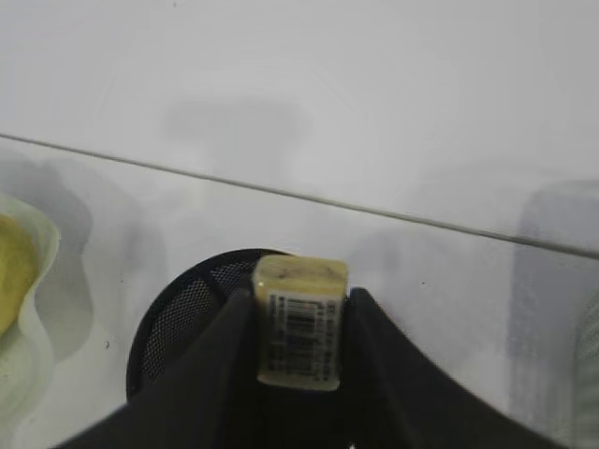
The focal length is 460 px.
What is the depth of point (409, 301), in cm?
26.9
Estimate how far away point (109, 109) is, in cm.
33.5
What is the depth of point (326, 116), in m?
0.329
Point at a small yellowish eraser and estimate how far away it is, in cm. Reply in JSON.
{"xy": [300, 322], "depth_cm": 10.9}
